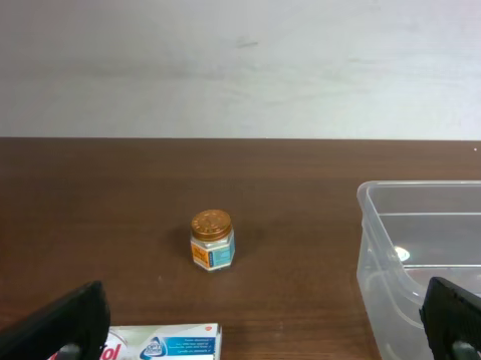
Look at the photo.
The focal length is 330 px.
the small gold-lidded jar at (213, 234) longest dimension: 0.061 m.
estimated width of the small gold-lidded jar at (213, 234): 0.042 m.
